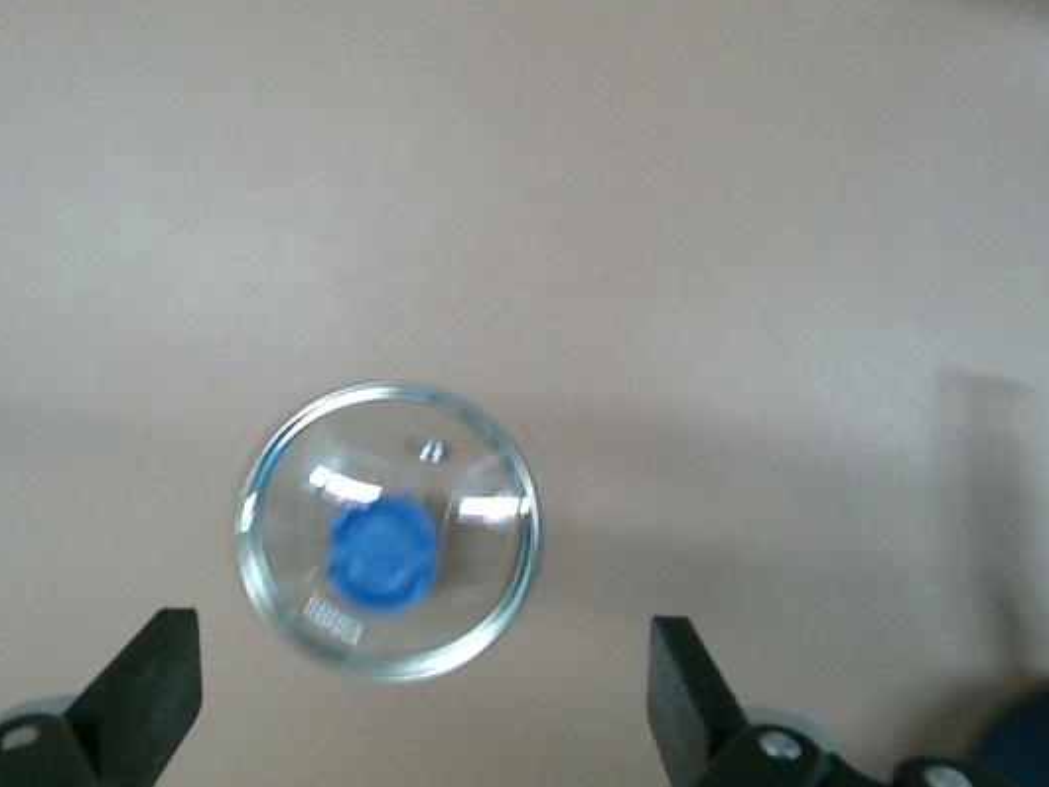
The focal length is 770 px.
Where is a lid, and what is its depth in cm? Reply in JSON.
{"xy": [391, 531], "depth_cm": 39.5}
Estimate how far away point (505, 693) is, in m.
0.452
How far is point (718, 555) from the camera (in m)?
0.454
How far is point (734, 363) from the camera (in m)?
0.451
